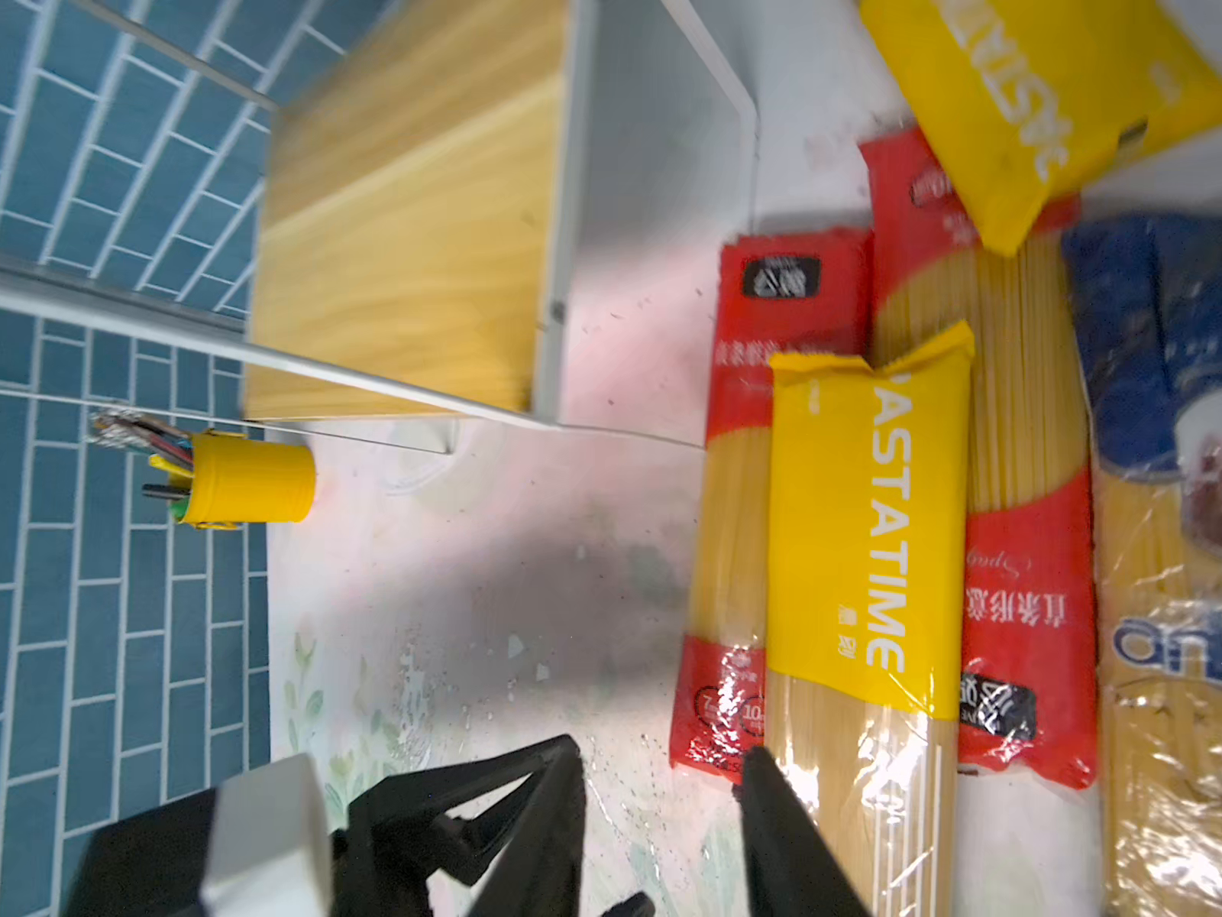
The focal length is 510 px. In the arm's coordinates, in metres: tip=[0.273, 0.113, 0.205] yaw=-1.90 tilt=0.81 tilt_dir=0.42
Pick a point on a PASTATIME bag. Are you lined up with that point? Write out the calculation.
PASTATIME bag: at (861, 540)
Spot straight below the gripper: (865, 624)
Gap right in the image: about 0.000 m
Gap up in the image: about 0.035 m
Image right, in the arm's axes = (cos(yaw), sin(yaw)) = (cos(-1.90), sin(-1.90)) = (-0.323, -0.946)
Image up, in the arm's axes = (-sin(yaw), cos(yaw)) = (0.946, -0.323)
Move = gap right * image right + gap up * image up = 0.000 * (-0.323, -0.946) + 0.035 * (0.946, -0.323) = (0.033, -0.011) m
Target = tip + move = (0.273, 0.113) + (0.033, -0.011) = (0.306, 0.102) m
Length of the move = sqrt(0.033^2 + (-0.011)^2) = 0.035 m
Lined up (within 0.02 m)? 0.035 >= 0.02, so no
